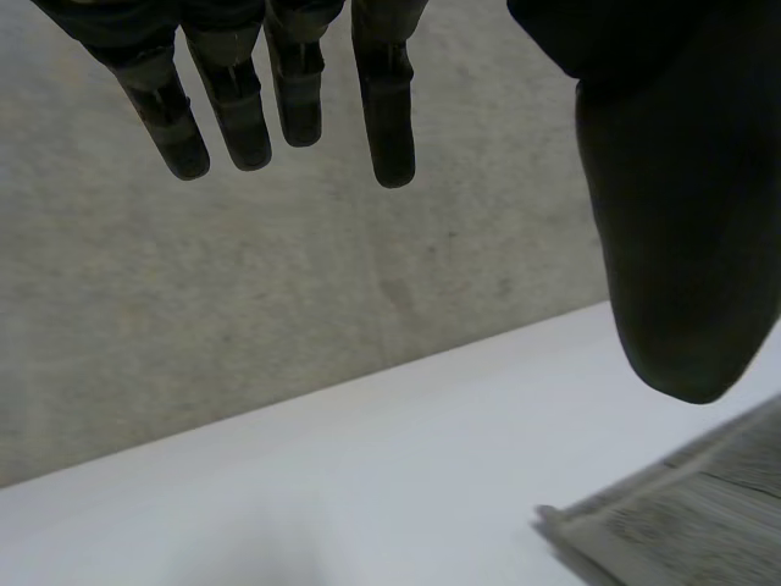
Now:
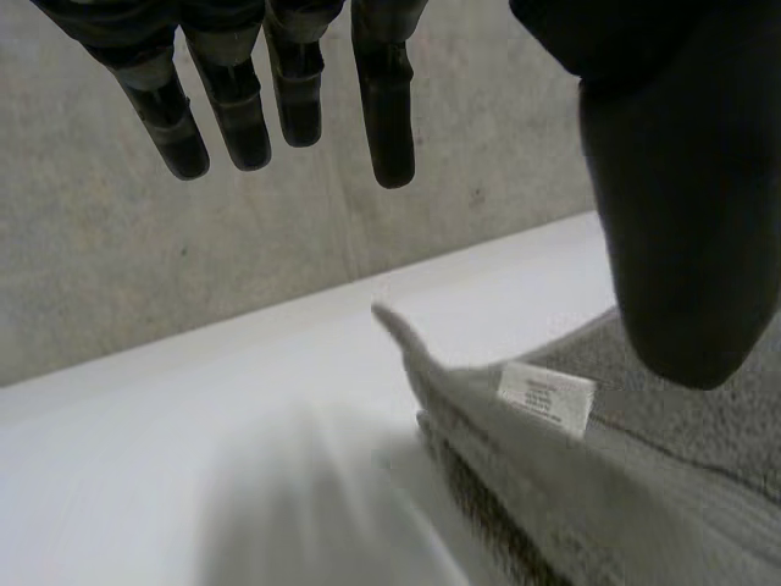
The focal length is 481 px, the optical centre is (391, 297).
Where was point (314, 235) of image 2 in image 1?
[351, 322]
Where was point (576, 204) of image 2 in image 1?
[596, 292]
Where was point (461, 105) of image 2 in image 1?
[489, 202]
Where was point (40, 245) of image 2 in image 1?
[86, 331]
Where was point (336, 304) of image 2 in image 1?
[380, 393]
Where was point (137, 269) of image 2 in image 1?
[178, 355]
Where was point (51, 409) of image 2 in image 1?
[99, 506]
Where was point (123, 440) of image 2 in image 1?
[201, 543]
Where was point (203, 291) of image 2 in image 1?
[241, 377]
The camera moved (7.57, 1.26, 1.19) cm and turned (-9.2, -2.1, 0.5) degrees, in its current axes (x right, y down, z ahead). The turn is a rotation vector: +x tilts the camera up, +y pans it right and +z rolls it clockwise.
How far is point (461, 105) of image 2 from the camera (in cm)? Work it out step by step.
Same point in image 1: (489, 202)
Lens distortion: small
With the camera's turn undone = (489, 202) rotated by (9.2, 2.1, -0.5) degrees = (511, 116)
Shift in x = 511 - 461 = 50 px
Pixels from centre = 511 - 391 = 120 px
Depth = (focal length · move right - pixels from centre · move ahead) / shift = (481 · 7.57 - 120 · 1.19) / 50 = (3641.17 - 142.8) / 50 = 3498.37 / 50 = 70.0 cm
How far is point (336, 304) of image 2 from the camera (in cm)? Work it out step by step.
Same point in image 1: (380, 393)
Lens distortion: small
With the camera's turn undone = (380, 393) rotated by (9.2, 2.1, -0.5) degrees = (398, 315)
Shift in x = 398 - 336 = 62 px
Pixels from centre = 398 - 391 = 7 px
Depth = (focal length · move right - pixels from centre · move ahead) / shift = (481 · 7.57 - 7 · 1.19) / 62 = (3641.17 - 8.33) / 62 = 3632.84 / 62 = 58.6 cm
